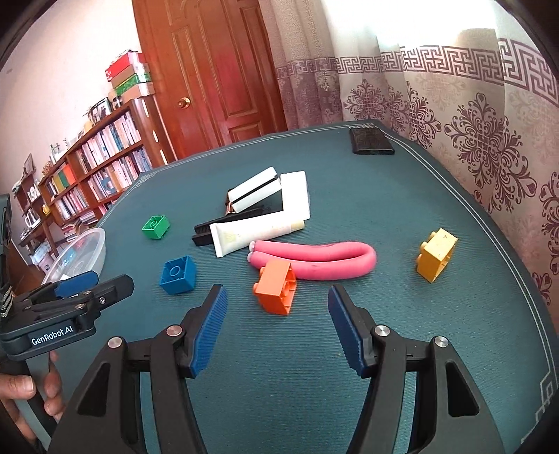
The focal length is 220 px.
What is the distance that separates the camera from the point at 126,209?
42.3 cm

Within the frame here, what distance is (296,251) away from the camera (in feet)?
0.632

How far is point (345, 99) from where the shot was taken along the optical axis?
48.6cm

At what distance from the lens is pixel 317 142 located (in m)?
0.432

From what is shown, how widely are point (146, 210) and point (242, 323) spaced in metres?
0.346

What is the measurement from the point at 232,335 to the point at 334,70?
0.689m

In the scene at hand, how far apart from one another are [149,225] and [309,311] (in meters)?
0.268

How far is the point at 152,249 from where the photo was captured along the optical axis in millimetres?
273

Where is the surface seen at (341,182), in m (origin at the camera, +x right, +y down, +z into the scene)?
(0.093, -0.071, 0.286)

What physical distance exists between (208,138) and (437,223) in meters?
1.273

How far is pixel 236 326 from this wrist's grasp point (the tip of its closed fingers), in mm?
62

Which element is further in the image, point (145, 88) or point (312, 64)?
point (145, 88)

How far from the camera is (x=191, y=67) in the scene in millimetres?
874

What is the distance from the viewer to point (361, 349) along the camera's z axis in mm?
67

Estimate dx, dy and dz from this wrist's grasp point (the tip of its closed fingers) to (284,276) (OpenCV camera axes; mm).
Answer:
(5, -5, 24)

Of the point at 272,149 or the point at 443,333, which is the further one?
the point at 272,149

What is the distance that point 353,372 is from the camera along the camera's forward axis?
0.378ft

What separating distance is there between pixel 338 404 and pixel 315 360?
0.037 m

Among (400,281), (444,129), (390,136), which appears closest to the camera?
(400,281)

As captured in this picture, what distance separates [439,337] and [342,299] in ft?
0.170

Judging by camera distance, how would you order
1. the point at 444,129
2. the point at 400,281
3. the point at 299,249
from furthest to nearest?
the point at 444,129
the point at 299,249
the point at 400,281

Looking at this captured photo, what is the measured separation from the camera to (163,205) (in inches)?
14.65

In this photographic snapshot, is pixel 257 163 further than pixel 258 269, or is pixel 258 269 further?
pixel 257 163

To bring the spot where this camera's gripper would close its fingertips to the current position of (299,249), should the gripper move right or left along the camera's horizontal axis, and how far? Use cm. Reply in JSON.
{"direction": "right", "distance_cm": 2.0}

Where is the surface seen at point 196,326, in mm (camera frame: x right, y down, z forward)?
(-33, 39, 80)

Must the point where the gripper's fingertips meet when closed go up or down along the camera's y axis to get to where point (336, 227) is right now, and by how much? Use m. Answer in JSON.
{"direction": "up", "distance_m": 0.043}

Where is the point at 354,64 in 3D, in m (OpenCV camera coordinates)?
(0.205, -0.442, 0.402)
